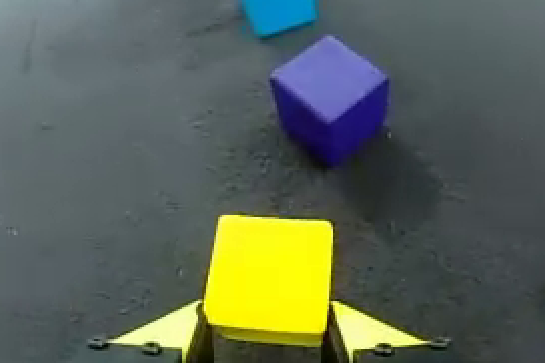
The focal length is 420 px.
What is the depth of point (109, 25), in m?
0.224
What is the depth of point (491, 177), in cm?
14.8
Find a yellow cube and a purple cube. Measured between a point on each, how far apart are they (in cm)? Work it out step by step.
Yellow cube: pixel (271, 263), depth ~ 10.5 cm
Purple cube: pixel (329, 93), depth ~ 14.2 cm
Gap in the image plane ~ 5.2 cm
Depth gap = 14.2 - 10.5 = 3.7 cm
Total distance = sqrt(gap in the image plane**2 + depth gap**2) = sqrt(5.2**2 + 3.7**2) = 6.4 cm
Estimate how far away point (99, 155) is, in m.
0.178
